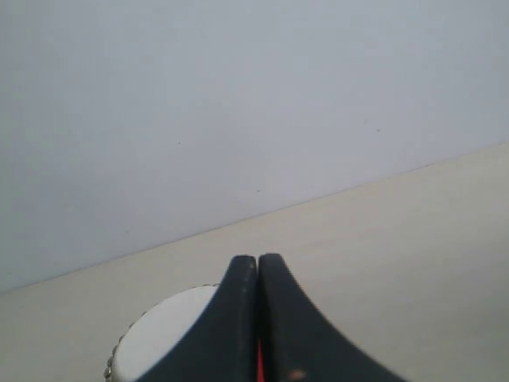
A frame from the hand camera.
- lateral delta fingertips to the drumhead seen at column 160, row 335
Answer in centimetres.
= left: 6.7
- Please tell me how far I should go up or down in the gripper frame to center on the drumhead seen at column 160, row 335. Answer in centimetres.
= down: 15.9
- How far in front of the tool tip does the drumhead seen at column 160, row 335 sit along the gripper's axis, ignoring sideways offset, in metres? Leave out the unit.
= 0.163
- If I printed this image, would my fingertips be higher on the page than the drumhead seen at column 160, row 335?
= yes
